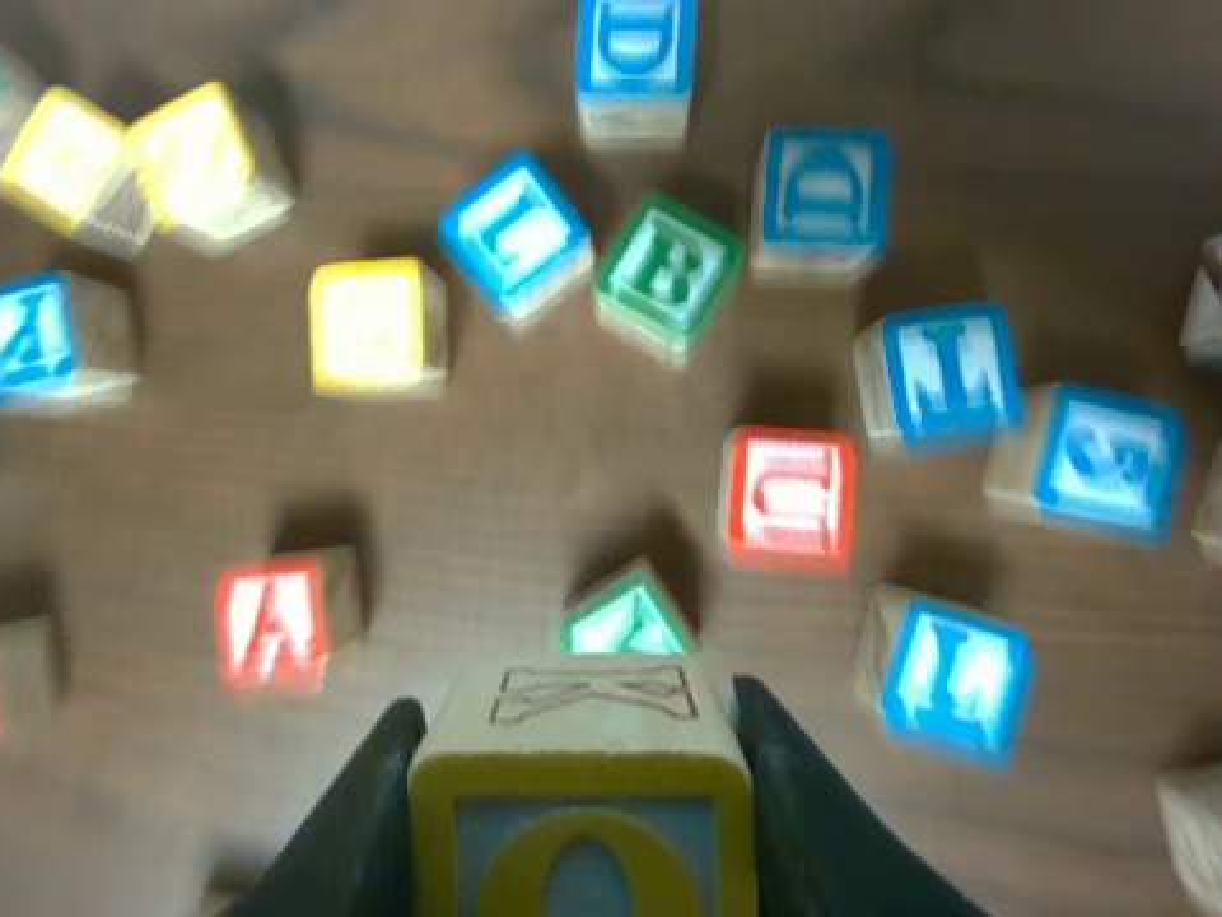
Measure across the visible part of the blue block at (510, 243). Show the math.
Physical size ≈ 3.2 cm
Edges: (470, 276), (565, 199)
Size in pixels = √((565 − 470)² + (276 − 199)²) = 122 px
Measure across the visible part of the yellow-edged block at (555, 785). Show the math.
Physical size ≈ 2.9 cm
Edges: (411, 785), (749, 785)
Size in pixels = 749 − 411 = 338 px
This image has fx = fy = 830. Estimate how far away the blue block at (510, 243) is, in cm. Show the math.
Distance from the camera = focal length × physical size ÷ size in pixels = 830 × 3.2 ÷ 122 = 21.8 cm
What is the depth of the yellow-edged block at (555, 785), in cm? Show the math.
Distance from the camera = focal length × physical size ÷ size in pixels = 830 × 2.9 ÷ 338 = 7.1 cm
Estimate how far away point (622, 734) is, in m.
0.073
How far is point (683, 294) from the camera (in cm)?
21.2
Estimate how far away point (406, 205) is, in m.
0.252
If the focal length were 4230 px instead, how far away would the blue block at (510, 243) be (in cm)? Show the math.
Distance from the camera = focal length × physical size ÷ size in pixels = 4230 × 3.2 ÷ 122 = 111.0 cm
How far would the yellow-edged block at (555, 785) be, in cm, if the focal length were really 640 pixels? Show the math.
Distance from the camera = focal length × physical size ÷ size in pixels = 640 × 2.9 ÷ 338 = 5.5 cm
